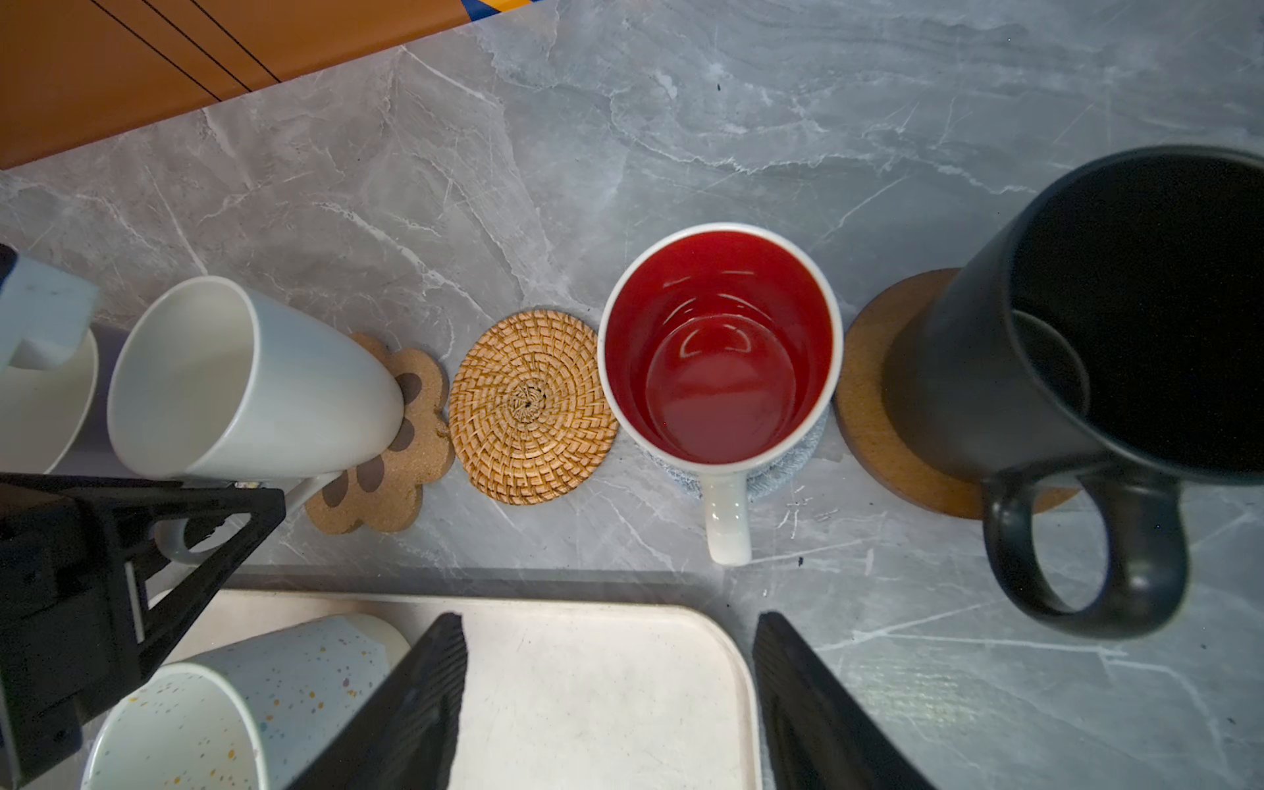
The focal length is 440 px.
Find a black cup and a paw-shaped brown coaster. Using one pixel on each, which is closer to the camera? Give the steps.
Black cup: pixel (1081, 360), depth ≈ 18.3 cm
Paw-shaped brown coaster: pixel (375, 492), depth ≈ 26.8 cm
Depths: 18.3 < 26.8
Closer to the camera: black cup
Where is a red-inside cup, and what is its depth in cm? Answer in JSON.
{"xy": [721, 327], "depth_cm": 22.1}
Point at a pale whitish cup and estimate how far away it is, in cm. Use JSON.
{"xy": [221, 731], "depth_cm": 20.6}
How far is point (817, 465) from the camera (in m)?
0.219
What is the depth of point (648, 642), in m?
0.216
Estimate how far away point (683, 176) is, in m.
0.272
